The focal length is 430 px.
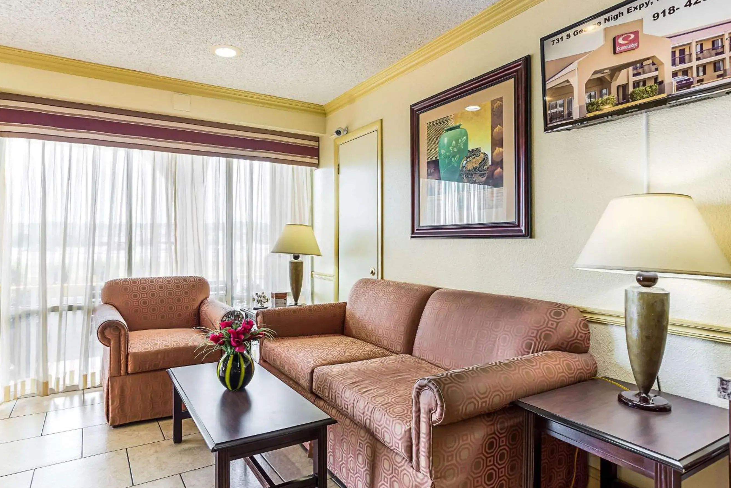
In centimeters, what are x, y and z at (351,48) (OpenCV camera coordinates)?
(-10, -136, 300)

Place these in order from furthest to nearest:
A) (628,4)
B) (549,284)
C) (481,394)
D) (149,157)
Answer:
(149,157) > (549,284) > (628,4) > (481,394)

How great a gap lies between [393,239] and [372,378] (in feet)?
4.81

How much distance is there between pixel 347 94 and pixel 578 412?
322 centimetres

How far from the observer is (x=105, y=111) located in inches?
135

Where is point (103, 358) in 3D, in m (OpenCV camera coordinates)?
(-1.86, 0.81, 2.99)

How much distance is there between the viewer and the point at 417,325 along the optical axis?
8.90 feet

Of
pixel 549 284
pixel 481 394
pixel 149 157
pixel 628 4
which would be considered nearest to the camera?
pixel 481 394

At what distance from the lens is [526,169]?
2338 millimetres

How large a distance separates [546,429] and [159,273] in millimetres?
3339

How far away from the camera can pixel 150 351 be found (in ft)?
9.28

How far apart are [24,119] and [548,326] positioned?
3820 millimetres

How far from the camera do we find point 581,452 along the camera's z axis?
80.1 inches

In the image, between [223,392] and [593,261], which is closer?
[593,261]

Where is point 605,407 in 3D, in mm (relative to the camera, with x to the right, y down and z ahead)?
(872, 595, 1577)

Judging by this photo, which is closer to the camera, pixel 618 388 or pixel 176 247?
pixel 618 388

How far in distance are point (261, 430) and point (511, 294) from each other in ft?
5.01

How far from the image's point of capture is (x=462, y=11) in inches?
100

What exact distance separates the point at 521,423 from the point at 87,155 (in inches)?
146

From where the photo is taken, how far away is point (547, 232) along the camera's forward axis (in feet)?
7.40

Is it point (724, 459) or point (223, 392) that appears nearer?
point (724, 459)

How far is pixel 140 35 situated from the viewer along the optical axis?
9.12 ft

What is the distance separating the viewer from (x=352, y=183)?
12.9 ft
